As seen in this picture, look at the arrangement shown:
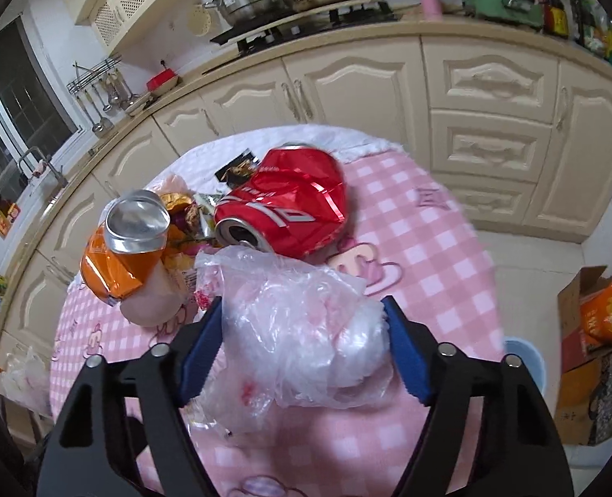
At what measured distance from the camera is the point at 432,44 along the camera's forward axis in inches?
15.60

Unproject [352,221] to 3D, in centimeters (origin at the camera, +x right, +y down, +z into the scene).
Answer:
(3.4, -2.0, 18.1)

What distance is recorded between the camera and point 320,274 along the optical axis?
11.5cm

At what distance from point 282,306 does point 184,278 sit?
0.293 ft

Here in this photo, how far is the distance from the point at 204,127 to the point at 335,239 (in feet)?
3.370

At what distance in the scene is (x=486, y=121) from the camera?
0.496m

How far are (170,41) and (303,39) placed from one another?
1.321 m

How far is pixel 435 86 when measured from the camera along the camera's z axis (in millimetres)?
493

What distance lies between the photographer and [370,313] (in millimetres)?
99

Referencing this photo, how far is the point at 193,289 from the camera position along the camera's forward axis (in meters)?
0.164

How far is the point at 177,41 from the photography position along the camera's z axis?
3.428 ft

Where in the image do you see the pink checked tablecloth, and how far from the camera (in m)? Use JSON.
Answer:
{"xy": [425, 245], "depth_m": 0.149}

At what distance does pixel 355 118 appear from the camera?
68.7 centimetres

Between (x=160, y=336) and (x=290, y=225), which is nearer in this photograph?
(x=290, y=225)

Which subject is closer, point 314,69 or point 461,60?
point 461,60

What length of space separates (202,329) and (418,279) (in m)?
0.118

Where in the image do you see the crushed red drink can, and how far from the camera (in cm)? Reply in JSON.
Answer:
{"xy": [291, 201], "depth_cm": 16.1}

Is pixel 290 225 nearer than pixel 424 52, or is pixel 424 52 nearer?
pixel 290 225

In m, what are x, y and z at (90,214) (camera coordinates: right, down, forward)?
(-0.937, -0.130, 0.782)
